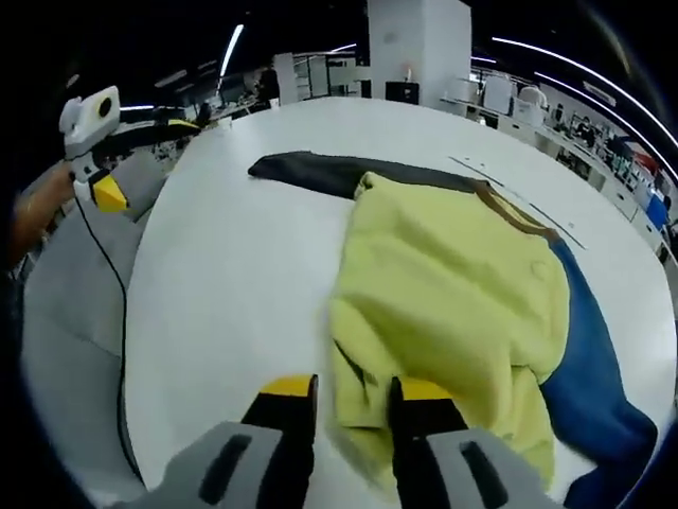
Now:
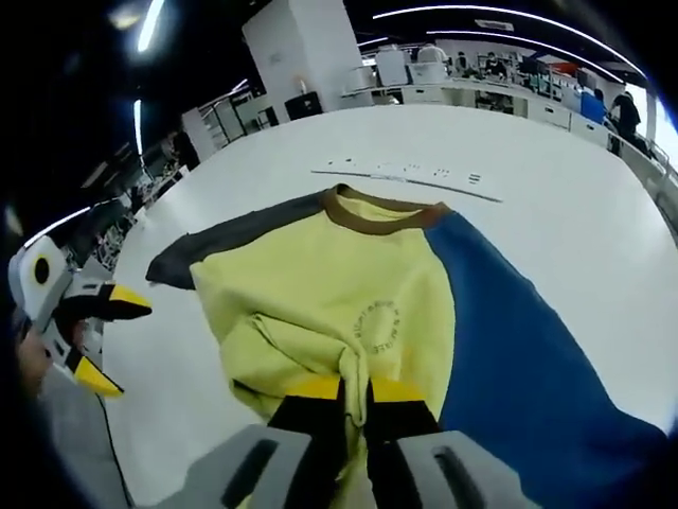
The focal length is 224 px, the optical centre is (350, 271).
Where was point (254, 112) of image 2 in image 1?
[348, 79]
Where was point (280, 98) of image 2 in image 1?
[381, 76]
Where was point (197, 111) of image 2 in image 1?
[291, 57]
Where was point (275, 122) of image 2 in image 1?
[368, 95]
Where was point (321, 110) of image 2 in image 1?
[417, 103]
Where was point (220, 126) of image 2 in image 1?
[308, 79]
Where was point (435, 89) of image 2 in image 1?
[530, 131]
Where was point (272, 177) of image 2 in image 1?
[406, 143]
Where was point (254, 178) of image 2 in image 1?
[383, 136]
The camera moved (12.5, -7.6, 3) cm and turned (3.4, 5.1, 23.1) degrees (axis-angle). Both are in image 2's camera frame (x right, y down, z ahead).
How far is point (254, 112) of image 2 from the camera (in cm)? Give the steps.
Same point in image 1: (348, 79)
Lens distortion: too large to triangulate
Estimated depth ≈ 434.3 cm
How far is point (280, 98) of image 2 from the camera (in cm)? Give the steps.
Same point in image 1: (381, 76)
Lens distortion: too large to triangulate
Estimated depth ≈ 215.1 cm
